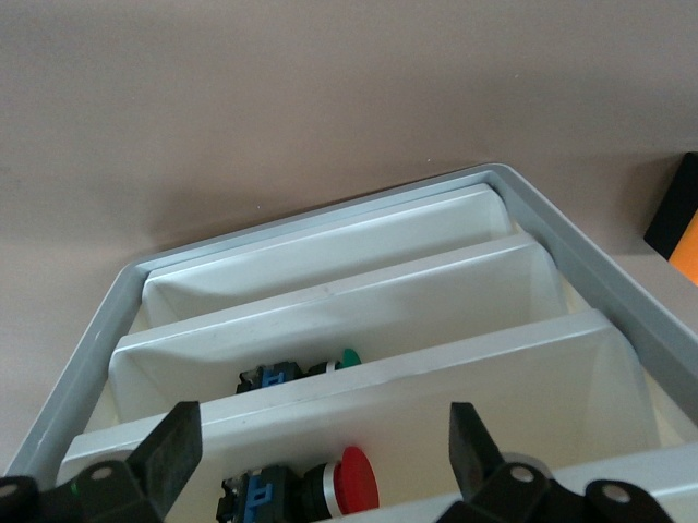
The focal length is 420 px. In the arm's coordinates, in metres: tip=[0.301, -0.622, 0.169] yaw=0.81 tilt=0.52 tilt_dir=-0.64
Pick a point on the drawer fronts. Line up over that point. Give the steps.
Drawer fronts: at (360, 393)
Spot straight below the gripper: (321, 291)
Error right in the image ~ 0.015 m
Error up in the image ~ -0.007 m
Image right, in the arm's axes = (cos(yaw), sin(yaw)) = (cos(0.81), sin(0.81)) = (0.689, 0.724)
Image up, in the arm's axes = (-sin(yaw), cos(yaw)) = (-0.724, 0.689)
Move = error right * image right + error up * image up = 0.015 * (0.689, 0.724) + (-0.007) * (-0.724, 0.689) = (0.015, 0.006) m
Goal = tip + move = (0.301, -0.622) + (0.015, 0.006) = (0.316, -0.616) m
Distance to move = sqrt(0.015**2 + 0.006**2) = 0.016 m
Lined up to begin with (within 0.02 m)? 0.016 < 0.02, so yes
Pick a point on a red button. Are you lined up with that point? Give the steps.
Red button: at (349, 496)
Spot straight below the gripper: (321, 291)
Error right in the image ~ 0.008 m
Error up in the image ~ -0.056 m
Image right, in the arm's axes = (cos(yaw), sin(yaw)) = (cos(0.81), sin(0.81)) = (0.689, 0.724)
Image up, in the arm's axes = (-sin(yaw), cos(yaw)) = (-0.724, 0.689)
Move = error right * image right + error up * image up = 0.008 * (0.689, 0.724) + (-0.056) * (-0.724, 0.689) = (0.046, -0.033) m
Goal = tip + move = (0.301, -0.622) + (0.046, -0.033) = (0.347, -0.655) m
Distance to move = sqrt(0.046**2 + (-0.033)**2) = 0.057 m
Lined up (within 0.02 m)? 0.057 >= 0.02, so no
